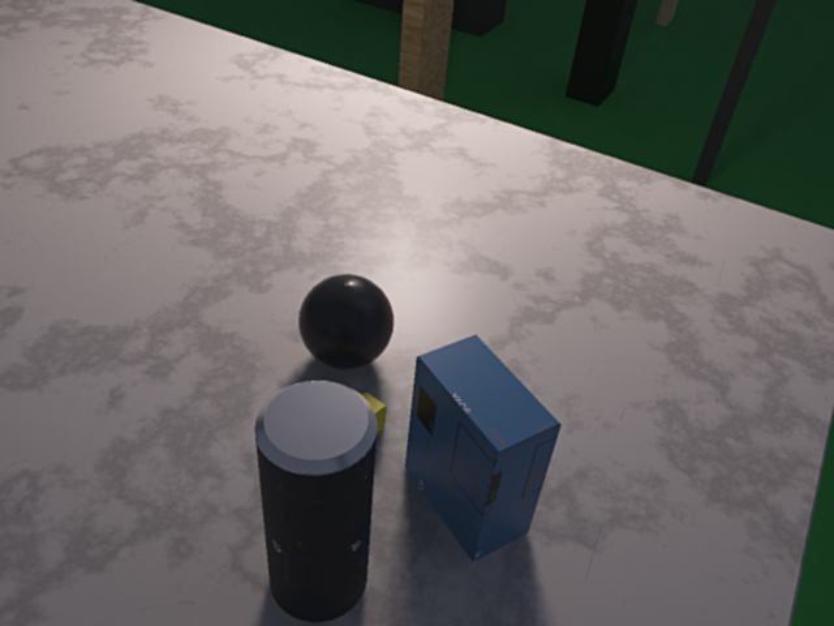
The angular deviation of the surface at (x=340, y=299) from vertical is 67°.
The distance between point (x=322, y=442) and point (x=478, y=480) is 11 cm.
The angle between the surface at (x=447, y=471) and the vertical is 0°.
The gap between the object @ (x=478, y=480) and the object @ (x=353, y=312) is 7 cm.
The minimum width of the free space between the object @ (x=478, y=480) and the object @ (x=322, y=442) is 5 cm.
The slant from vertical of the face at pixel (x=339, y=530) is 0°.
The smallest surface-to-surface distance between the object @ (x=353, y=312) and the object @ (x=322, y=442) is 12 cm.
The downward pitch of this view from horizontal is 41°.
